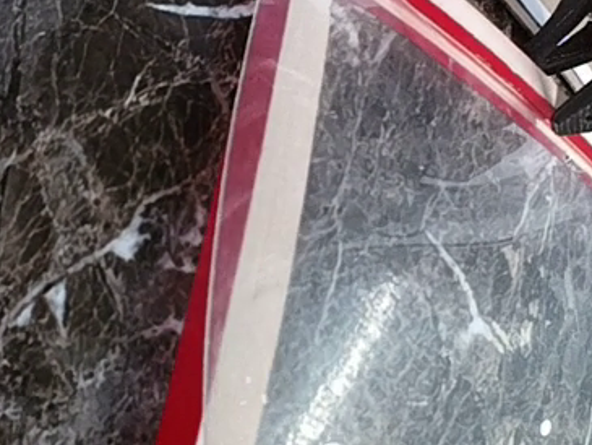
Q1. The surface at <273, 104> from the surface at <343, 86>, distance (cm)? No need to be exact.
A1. about 5 centimetres

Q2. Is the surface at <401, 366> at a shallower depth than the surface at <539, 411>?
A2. yes

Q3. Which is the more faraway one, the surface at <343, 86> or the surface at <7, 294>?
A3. the surface at <343, 86>

